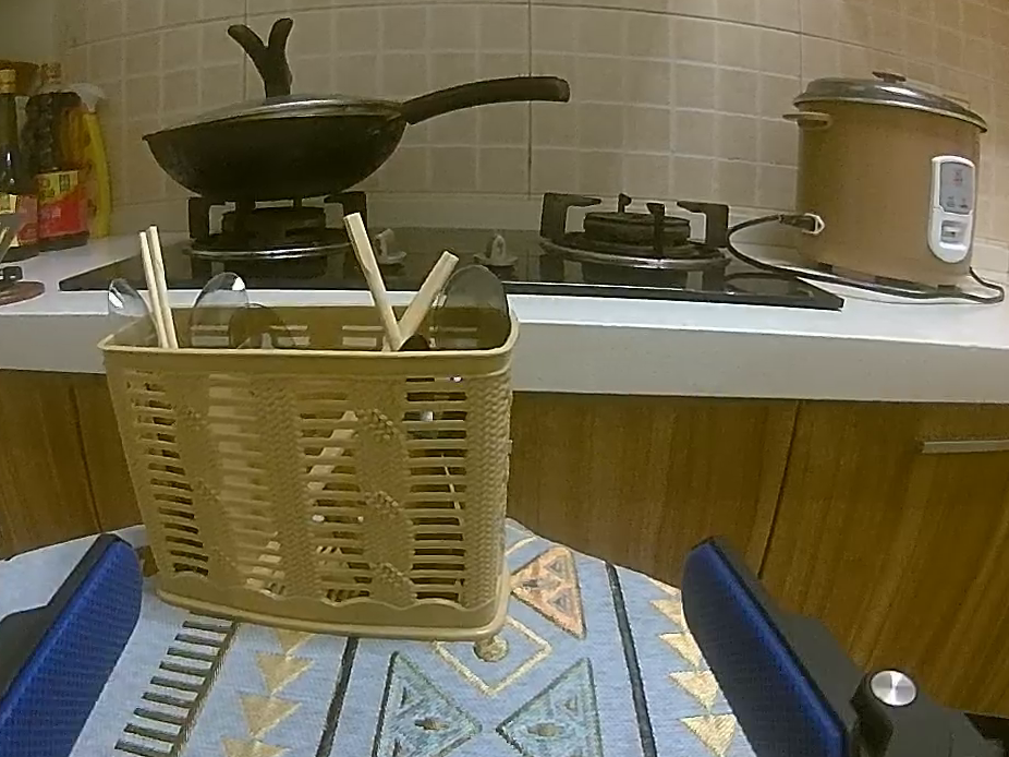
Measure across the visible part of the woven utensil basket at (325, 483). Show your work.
True span ~ 16.2 cm
Edge pixels: (299, 627), (309, 308)
Span in the image = sqrt((309 - 299)**2 + (627 - 308)**2) = 319 px
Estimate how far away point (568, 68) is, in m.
0.942
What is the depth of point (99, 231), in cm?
104.1
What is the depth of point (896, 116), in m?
0.585
